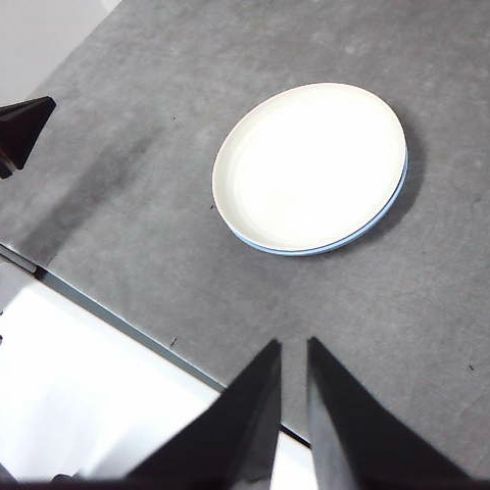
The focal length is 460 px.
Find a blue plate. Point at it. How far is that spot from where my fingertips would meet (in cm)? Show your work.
Where the fingertips would meet: at (295, 354), depth ≈ 12.3 cm
Blue plate: at (294, 250), depth ≈ 42.0 cm
Ahead = object depth - fingertip depth = 42.0 - 12.3 = 29.7 cm
Right of the fingertips ≈ 0.1 cm
Down from the fingertips ≈ -2.3 cm
Total distance = sqrt(ahead^2 + right^2 + down^2) = sqrt(29.7^2 + 0.1^2 + (-2.3)^2) = 29.8 cm
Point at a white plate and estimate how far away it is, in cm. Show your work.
Pixel: (309, 164)
Opposite edges: (219, 215), (401, 124)
Apparent size = sqrt((401 - 219)^2 + (215 - 124)^2) = 203 px
Actual size ≈ 20.0 cm
Depth = focal length * actual size / apparent size = 460 * 20.0 / 203 = 45.3 cm
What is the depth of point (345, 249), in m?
0.435
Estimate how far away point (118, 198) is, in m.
0.569
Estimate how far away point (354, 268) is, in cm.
42.1
